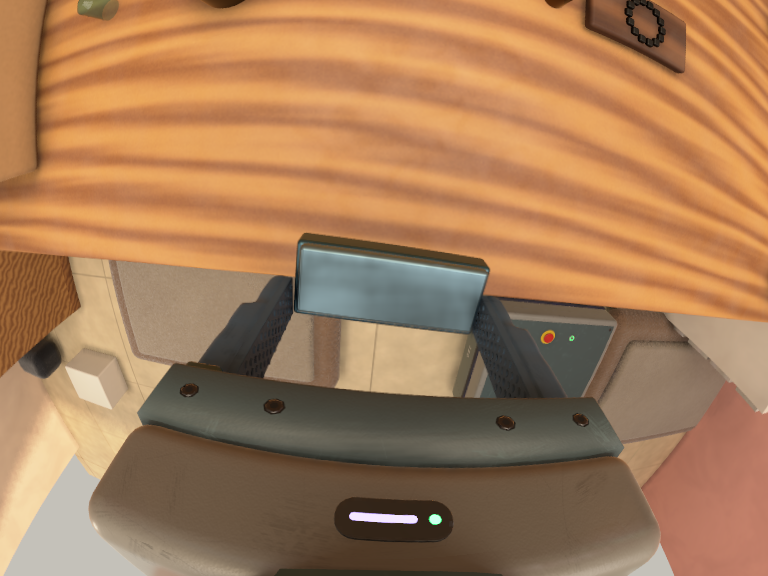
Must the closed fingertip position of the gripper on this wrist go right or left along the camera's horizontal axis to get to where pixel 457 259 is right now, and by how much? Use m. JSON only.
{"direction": "right", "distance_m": 0.034}

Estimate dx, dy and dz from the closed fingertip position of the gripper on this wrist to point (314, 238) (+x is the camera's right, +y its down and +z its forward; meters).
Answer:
(-0.032, -0.030, -0.011)

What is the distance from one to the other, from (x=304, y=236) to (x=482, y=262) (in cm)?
8.4

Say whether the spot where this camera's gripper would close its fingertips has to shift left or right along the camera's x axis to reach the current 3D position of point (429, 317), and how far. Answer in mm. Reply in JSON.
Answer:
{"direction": "right", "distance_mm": 21}

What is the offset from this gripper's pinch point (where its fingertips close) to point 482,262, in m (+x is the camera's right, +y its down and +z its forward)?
(0.047, -0.020, -0.003)

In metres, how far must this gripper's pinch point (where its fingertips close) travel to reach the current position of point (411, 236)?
0.136

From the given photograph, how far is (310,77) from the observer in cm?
23.0

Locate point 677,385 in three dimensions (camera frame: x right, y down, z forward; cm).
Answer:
(144.2, 47.9, 121.6)

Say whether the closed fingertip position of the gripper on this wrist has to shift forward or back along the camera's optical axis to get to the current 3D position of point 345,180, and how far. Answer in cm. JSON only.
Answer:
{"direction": "forward", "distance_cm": 10.3}

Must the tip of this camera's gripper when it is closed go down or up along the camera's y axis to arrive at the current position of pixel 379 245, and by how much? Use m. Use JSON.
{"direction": "up", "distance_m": 0.027}

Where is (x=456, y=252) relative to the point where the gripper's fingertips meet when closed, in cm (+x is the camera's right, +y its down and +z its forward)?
(6.2, -3.8, 12.9)

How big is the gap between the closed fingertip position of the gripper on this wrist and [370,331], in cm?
109.8

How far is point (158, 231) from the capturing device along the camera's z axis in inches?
11.15

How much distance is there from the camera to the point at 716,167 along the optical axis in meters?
0.241

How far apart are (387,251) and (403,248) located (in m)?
0.010

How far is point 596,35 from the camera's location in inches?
7.95

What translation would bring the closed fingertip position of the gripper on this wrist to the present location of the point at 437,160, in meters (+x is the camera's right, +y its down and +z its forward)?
(0.042, -0.109, 0.096)

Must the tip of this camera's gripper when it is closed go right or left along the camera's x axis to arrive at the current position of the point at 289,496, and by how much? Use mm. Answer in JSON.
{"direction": "left", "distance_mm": 16}

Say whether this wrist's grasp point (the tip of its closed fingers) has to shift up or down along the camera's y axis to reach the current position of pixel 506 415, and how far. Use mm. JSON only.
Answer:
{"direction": "down", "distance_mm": 21}
